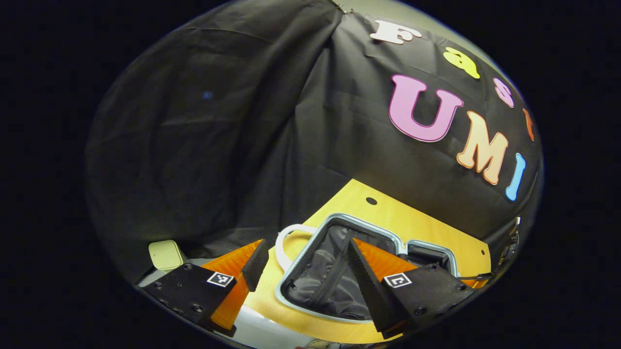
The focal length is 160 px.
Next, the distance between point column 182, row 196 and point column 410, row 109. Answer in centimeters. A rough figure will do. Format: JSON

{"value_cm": 101}

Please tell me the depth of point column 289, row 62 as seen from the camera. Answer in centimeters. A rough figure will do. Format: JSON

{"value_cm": 51}

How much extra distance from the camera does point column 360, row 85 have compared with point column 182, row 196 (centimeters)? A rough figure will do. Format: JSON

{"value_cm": 12}

